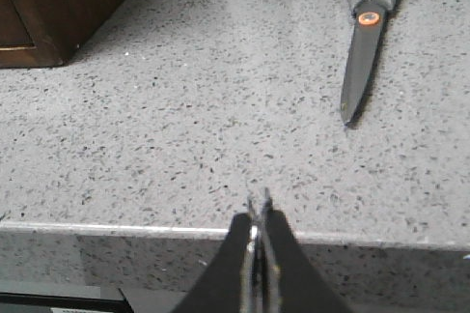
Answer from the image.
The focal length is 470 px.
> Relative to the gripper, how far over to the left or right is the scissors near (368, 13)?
Around 2.5 inches right.
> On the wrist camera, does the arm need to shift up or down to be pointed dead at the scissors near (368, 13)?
I'd say up.
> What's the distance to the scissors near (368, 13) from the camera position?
Approximately 10.4 inches.
